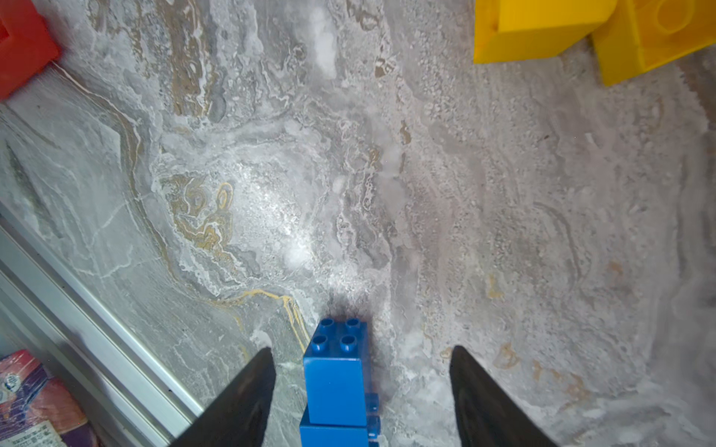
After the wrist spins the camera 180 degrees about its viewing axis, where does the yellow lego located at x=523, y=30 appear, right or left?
Left.
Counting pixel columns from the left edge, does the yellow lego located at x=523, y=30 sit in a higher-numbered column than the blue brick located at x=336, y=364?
Yes.
